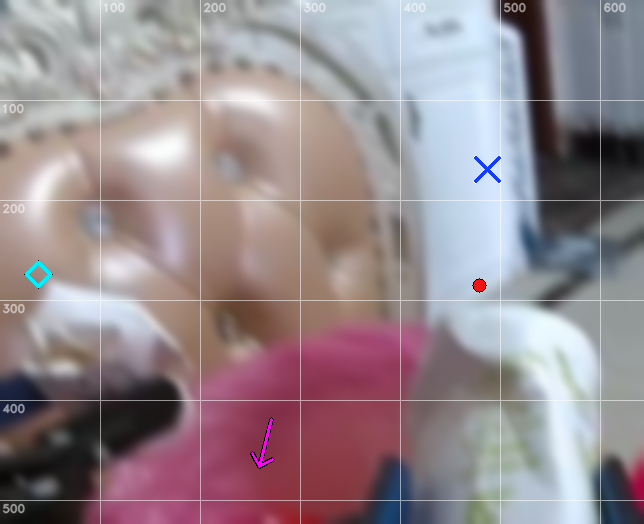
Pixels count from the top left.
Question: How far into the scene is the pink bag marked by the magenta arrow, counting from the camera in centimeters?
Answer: 36.4cm.

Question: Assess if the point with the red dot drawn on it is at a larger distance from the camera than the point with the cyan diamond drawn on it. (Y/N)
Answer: Y.

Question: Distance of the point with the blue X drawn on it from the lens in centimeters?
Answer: 189.3cm.

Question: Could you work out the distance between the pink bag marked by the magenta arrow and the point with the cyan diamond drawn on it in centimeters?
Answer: 20.0cm.

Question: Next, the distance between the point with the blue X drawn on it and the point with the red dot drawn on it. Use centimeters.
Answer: 39.3cm.

